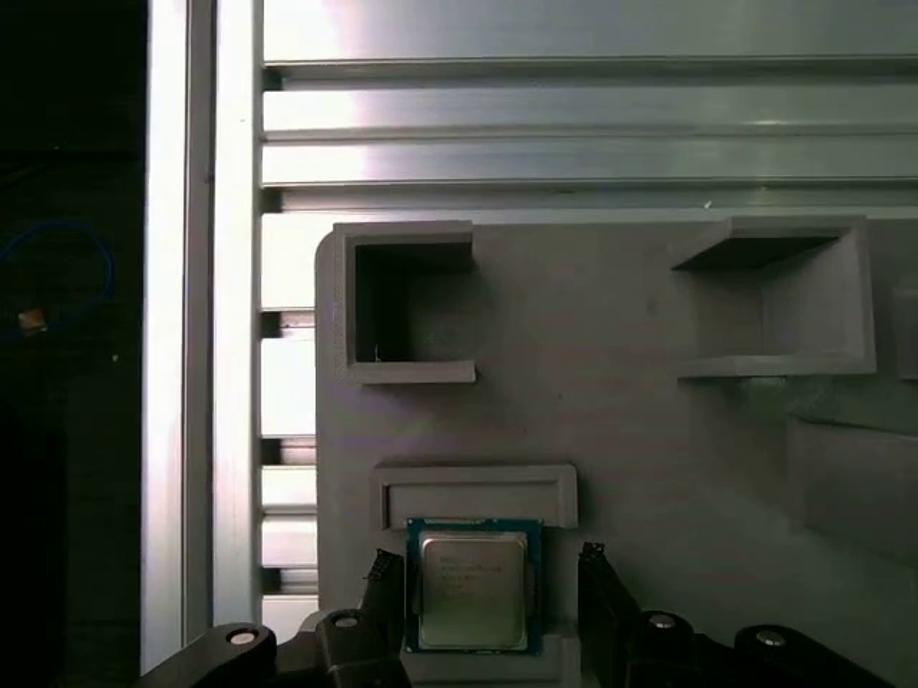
The physical width of the grey holder block at (779, 285) comes out to 2 inches.
The grey holder block at (779, 285) appears at a camera distance of 6 inches.
